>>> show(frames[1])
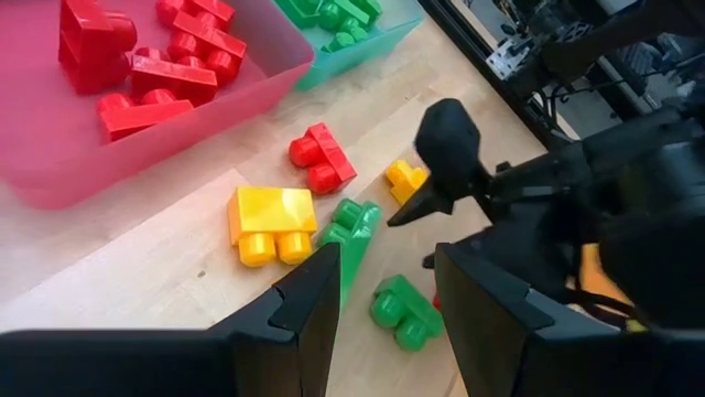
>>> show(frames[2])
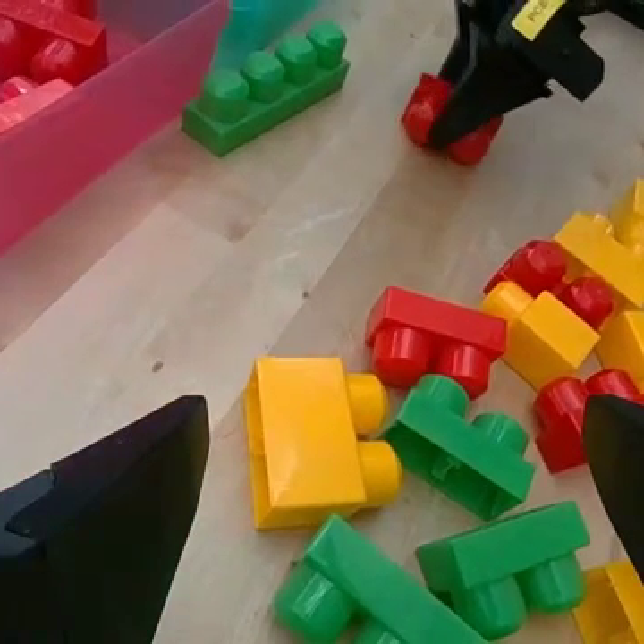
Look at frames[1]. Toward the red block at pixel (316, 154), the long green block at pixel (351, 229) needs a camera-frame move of 1 inch to the left, 3 inches up and 1 inch forward.
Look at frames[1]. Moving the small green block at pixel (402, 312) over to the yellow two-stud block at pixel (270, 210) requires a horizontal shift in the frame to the left.
